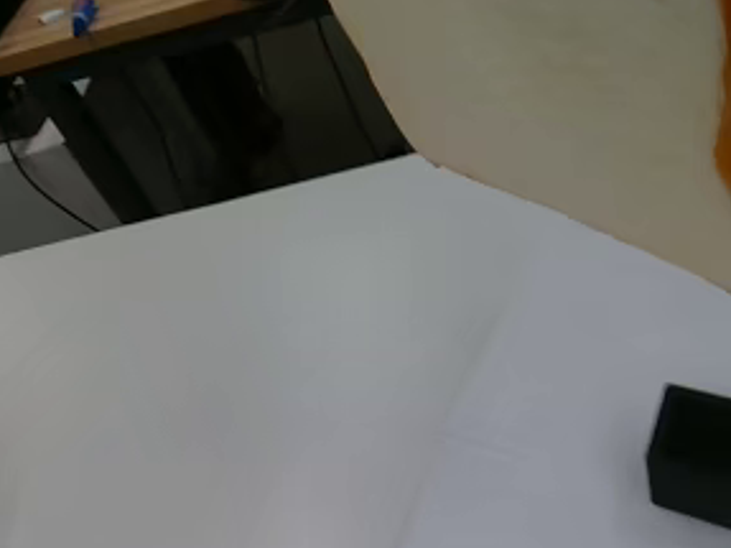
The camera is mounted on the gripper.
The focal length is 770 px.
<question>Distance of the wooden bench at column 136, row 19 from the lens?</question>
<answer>about 1145 millimetres</answer>
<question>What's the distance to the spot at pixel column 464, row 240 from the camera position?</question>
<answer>about 534 millimetres</answer>
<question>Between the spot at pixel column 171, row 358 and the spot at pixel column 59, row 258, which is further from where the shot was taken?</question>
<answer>the spot at pixel column 59, row 258</answer>
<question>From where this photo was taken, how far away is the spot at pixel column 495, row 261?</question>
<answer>about 514 millimetres</answer>
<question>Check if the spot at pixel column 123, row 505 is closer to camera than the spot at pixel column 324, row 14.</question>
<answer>yes</answer>
